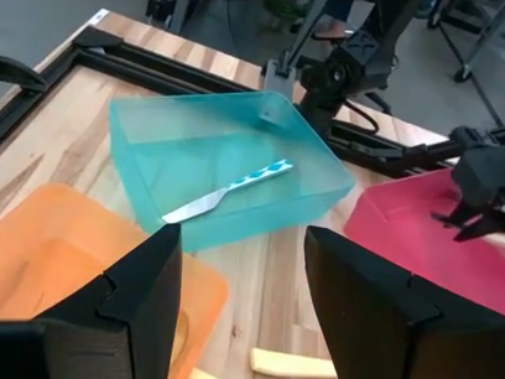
The sideways direction that takes the gripper toward the blade at (x=204, y=204) is left.
The blade at (x=204, y=204) is placed, relative to the orange tray at (x=61, y=238), to the right in this shot.
